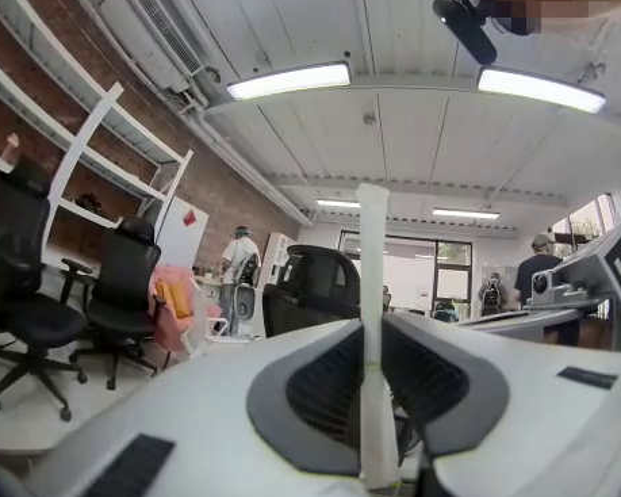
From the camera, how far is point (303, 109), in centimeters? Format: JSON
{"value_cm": 198.4}
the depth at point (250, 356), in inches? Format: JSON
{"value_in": 3.0}
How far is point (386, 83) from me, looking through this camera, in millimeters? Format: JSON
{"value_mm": 1265}
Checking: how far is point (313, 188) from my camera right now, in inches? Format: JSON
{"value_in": 135.9}
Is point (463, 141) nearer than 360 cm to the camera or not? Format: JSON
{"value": true}
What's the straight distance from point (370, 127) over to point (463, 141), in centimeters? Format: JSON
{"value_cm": 113.1}
